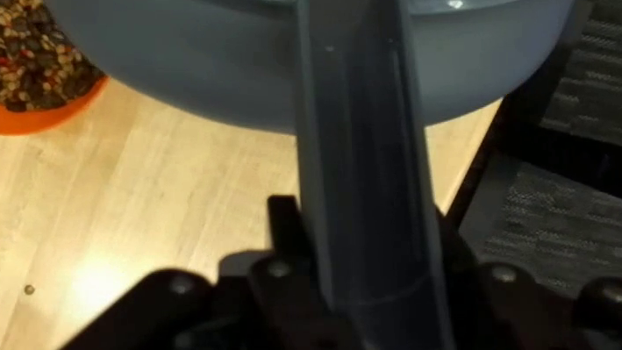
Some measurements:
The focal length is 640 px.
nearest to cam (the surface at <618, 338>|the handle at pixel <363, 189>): the surface at <618, 338>
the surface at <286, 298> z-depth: 11.6 cm
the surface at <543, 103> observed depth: 137.8 cm
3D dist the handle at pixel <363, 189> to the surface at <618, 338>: 5.8 cm
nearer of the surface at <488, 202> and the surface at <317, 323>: the surface at <317, 323>
